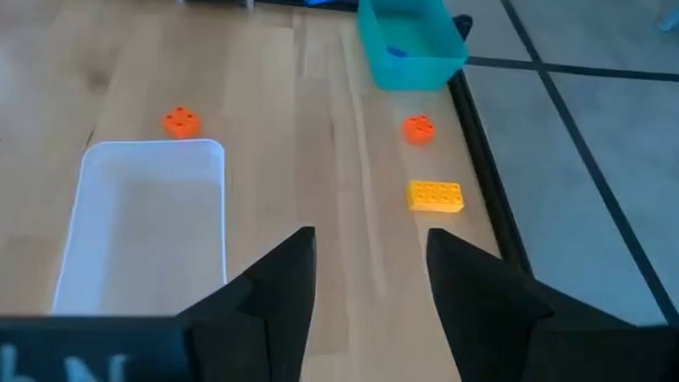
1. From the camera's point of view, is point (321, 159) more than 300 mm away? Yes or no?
Yes
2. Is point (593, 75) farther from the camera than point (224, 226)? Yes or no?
Yes
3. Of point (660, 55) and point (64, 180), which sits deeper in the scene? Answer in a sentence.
Point (660, 55) lies farther out.
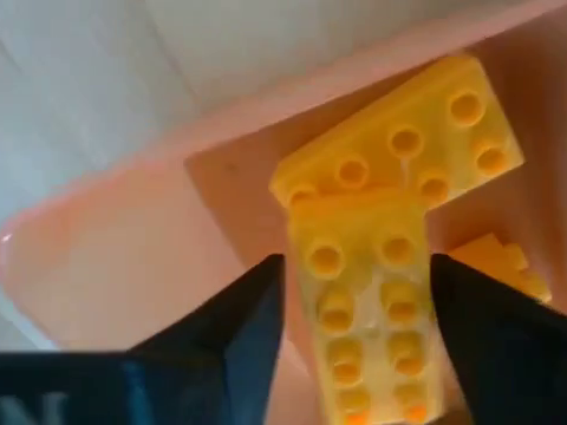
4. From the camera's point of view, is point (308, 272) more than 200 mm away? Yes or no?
No
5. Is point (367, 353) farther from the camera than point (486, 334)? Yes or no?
Yes
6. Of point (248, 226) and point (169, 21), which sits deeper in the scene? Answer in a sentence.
Point (248, 226) lies farther out.
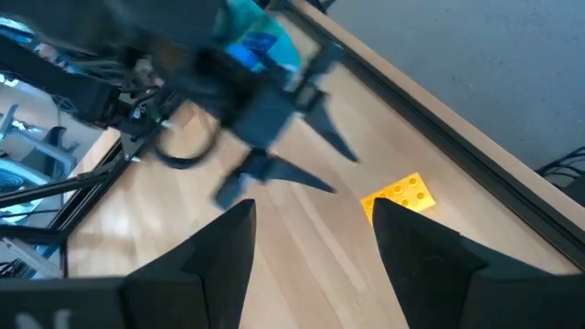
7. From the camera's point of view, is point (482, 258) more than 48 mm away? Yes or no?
Yes
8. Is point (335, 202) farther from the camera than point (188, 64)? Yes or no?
Yes
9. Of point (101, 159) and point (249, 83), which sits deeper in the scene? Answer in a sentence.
Point (101, 159) lies farther out.
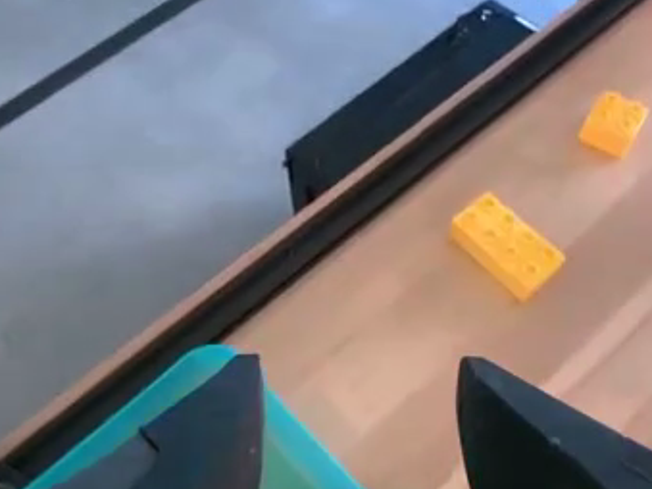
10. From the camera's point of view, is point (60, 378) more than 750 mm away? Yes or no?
Yes
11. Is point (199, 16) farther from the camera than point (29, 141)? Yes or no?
Yes
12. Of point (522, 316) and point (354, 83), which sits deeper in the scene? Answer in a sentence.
Point (354, 83) lies farther out.
